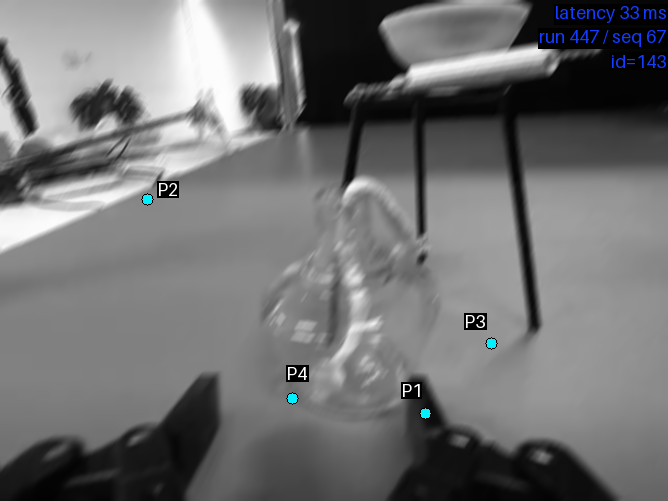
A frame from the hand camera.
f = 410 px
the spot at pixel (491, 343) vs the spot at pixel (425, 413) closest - The spot at pixel (425, 413)
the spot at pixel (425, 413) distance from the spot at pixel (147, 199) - 55.9 centimetres
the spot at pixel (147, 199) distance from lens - 57.4 centimetres
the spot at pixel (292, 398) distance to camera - 18.9 centimetres
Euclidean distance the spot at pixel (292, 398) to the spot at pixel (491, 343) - 10.8 centimetres
